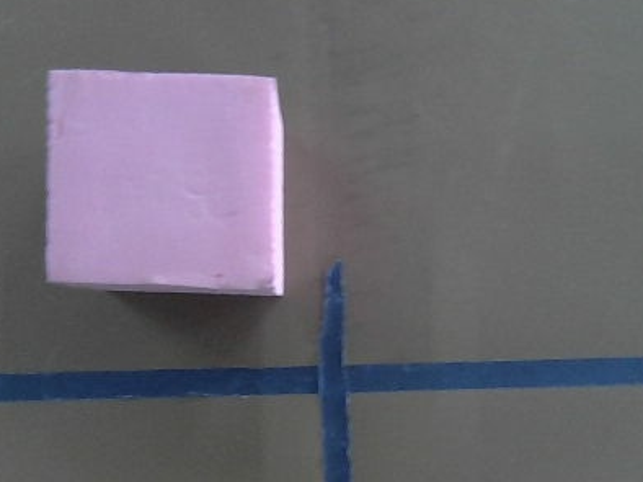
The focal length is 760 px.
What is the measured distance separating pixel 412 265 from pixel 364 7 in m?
0.10

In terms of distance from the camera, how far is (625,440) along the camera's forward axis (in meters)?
0.27

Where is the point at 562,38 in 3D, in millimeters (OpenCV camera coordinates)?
(88, -74, 281)

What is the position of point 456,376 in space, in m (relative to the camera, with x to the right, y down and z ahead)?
(0.048, 0.048, 0.266)

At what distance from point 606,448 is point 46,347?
20.0 centimetres

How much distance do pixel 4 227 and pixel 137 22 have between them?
0.09 meters

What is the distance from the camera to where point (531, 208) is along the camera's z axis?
0.27 m

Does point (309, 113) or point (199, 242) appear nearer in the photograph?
point (199, 242)

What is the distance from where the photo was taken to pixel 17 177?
269mm

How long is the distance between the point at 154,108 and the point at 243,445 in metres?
0.12

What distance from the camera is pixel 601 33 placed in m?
0.28

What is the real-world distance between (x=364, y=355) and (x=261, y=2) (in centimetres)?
13.2

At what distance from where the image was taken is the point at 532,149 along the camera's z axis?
0.905ft

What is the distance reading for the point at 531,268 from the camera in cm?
27.1

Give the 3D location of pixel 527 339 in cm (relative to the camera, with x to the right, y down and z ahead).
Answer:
(7.4, 3.5, 26.8)

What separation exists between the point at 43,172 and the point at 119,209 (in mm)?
74

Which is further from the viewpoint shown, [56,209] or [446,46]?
[446,46]

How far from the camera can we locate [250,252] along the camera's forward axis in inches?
8.29

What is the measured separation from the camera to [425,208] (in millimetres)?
273

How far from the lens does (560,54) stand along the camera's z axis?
280 millimetres

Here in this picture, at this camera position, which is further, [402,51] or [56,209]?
[402,51]
